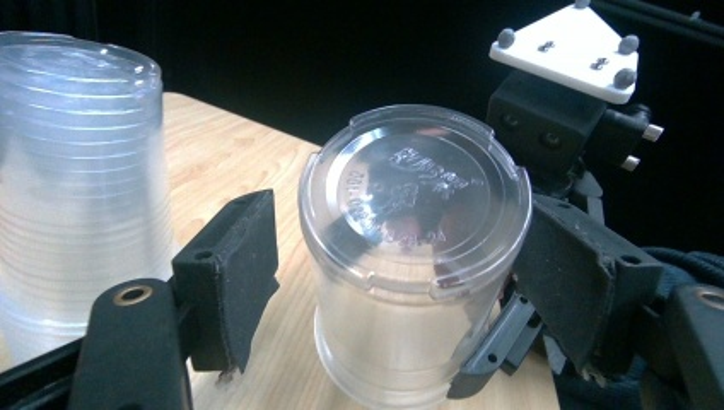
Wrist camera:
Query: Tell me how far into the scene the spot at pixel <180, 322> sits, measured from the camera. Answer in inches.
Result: 2.5
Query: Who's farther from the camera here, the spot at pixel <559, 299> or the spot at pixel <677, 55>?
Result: spot at pixel <677, 55>
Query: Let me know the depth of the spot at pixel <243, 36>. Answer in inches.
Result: 42.8
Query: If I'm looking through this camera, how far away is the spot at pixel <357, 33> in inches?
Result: 37.1
